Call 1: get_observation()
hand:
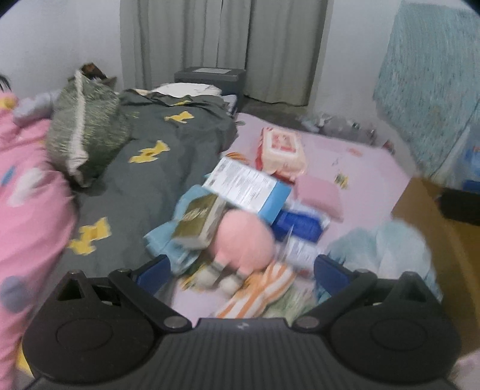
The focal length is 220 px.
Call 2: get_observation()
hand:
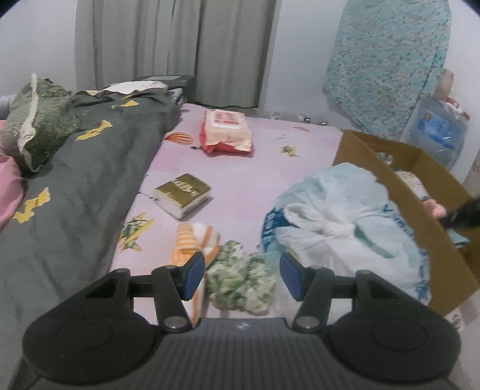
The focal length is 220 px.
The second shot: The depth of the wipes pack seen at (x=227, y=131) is 18.5 in.
